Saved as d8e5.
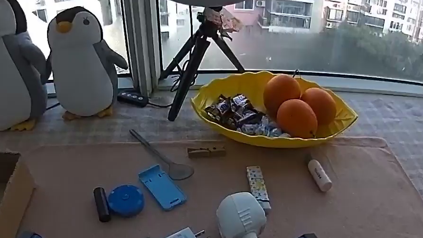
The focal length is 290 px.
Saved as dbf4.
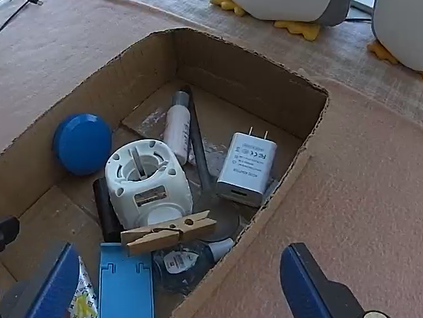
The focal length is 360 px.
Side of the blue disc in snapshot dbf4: left.
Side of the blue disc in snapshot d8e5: left.
